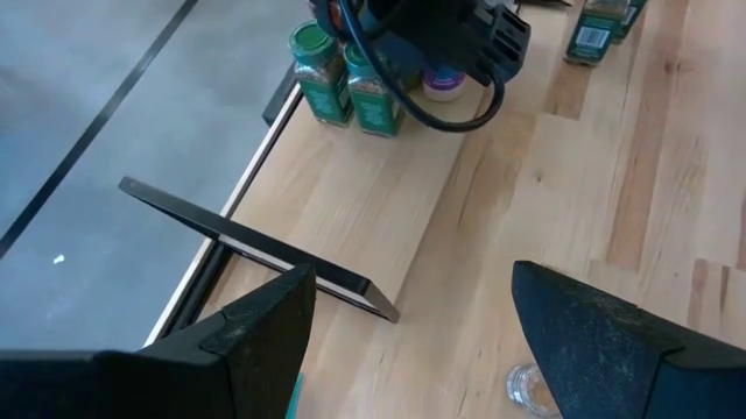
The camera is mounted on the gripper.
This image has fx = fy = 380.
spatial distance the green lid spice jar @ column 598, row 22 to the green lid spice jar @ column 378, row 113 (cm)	27
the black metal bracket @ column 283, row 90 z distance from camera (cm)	93
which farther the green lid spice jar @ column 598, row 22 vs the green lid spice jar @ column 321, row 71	green lid spice jar @ column 598, row 22
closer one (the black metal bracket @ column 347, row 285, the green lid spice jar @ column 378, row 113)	black metal bracket
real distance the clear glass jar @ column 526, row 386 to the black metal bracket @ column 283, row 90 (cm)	84
